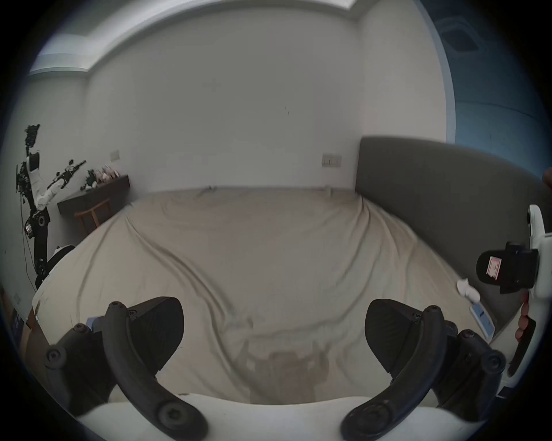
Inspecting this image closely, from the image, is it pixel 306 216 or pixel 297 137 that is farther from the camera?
pixel 297 137

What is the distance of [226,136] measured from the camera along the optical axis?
3.835 ft

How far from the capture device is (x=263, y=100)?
105.1 cm

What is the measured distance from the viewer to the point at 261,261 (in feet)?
1.748

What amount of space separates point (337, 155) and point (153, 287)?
1.490 metres

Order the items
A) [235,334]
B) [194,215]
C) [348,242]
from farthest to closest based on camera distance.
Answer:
[194,215] > [348,242] > [235,334]

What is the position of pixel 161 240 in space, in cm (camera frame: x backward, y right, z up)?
(-61.2, -51.4, -8.5)

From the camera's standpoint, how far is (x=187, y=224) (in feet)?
2.465

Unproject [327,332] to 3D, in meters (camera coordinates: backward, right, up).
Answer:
(-0.303, 0.117, -0.253)

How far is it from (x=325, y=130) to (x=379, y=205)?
732 millimetres

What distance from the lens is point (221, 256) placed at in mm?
548

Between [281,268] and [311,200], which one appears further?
[311,200]

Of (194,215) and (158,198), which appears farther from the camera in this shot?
(158,198)

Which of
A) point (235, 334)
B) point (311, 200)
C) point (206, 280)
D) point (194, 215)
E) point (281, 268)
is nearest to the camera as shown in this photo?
point (235, 334)

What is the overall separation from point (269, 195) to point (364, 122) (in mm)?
1070

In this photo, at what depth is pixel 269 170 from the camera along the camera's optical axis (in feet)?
4.330

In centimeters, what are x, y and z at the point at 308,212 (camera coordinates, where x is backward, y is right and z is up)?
(-90.8, 18.3, 5.1)

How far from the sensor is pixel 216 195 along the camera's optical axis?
1177 millimetres

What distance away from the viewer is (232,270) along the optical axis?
0.489 metres

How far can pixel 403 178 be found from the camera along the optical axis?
73.5 centimetres

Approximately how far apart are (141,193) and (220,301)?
165.3cm

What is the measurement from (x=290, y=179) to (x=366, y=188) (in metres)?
0.639

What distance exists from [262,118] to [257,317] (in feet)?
4.267
